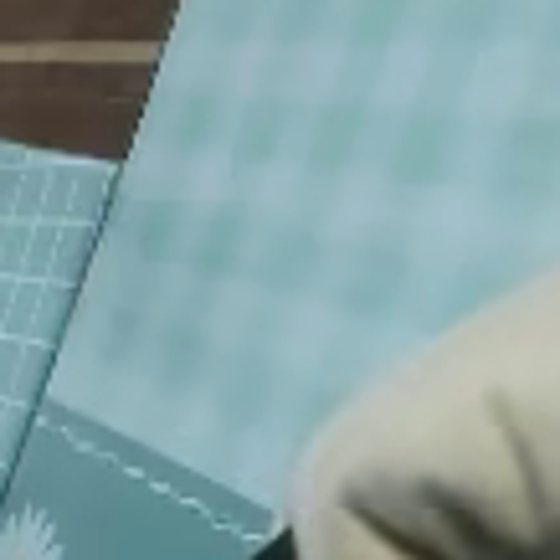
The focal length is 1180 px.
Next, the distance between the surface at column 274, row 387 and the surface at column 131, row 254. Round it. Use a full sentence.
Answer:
Between the surface at column 274, row 387 and the surface at column 131, row 254, the distance is 21 centimetres.
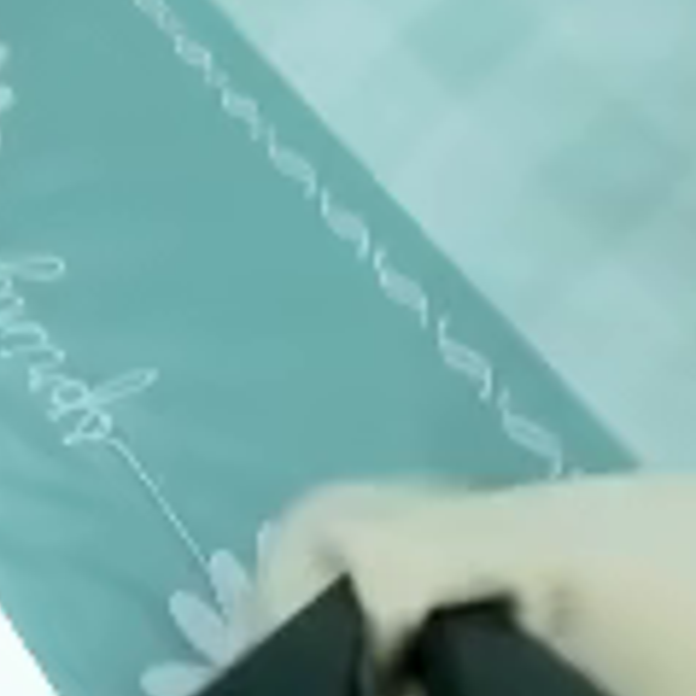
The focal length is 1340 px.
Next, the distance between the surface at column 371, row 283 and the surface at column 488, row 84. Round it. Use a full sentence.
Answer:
Between the surface at column 371, row 283 and the surface at column 488, row 84, the distance is 8 centimetres.
